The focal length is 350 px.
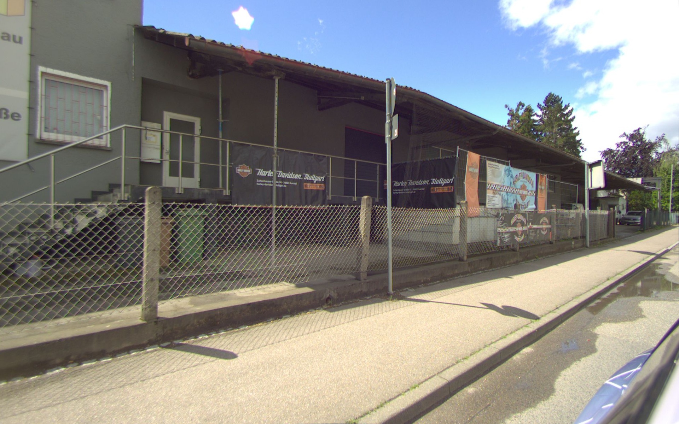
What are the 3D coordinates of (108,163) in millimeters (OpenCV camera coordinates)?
(-4928, -932, 7640)

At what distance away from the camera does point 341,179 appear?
480 inches

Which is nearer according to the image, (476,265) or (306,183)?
(476,265)

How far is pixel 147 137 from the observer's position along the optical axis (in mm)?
8500

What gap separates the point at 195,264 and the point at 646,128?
84753mm

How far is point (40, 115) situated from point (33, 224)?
208 cm

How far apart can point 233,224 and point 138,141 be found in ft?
9.92

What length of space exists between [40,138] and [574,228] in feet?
63.0

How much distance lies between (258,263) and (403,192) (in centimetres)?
483

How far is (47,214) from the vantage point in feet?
22.8

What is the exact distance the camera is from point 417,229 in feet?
33.7

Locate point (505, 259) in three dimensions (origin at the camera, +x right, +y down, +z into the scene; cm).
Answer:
(432, 126, 887)

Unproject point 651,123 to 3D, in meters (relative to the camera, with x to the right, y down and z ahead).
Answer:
(57.70, -14.77, 64.06)

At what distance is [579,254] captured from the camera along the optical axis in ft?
36.2

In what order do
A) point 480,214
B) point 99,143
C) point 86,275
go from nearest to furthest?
point 86,275 → point 99,143 → point 480,214

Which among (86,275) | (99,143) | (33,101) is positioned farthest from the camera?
(99,143)

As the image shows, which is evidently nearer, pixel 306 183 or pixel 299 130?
pixel 306 183

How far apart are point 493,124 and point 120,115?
10942 mm

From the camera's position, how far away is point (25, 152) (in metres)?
6.74

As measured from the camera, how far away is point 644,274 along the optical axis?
27.9 feet

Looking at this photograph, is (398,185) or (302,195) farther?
(398,185)

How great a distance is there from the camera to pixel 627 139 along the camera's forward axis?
65.4 meters

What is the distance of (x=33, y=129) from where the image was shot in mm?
6813
